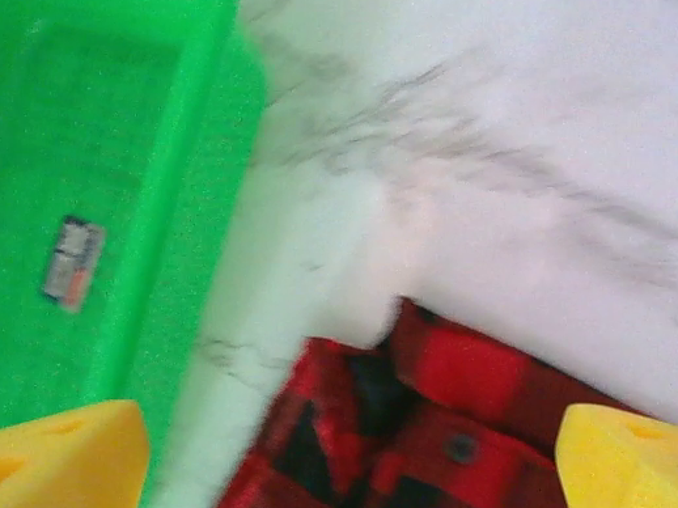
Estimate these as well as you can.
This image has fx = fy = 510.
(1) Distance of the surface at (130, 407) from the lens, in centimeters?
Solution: 8.9 centimeters.
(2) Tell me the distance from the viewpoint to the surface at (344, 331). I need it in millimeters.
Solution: 252 millimeters.
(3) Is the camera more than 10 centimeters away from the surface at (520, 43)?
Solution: Yes.
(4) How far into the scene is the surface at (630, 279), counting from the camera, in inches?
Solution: 8.2 inches.
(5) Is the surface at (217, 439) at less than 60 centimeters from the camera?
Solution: Yes.
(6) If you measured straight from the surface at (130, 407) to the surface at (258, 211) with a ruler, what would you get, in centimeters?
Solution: 19.4 centimeters.
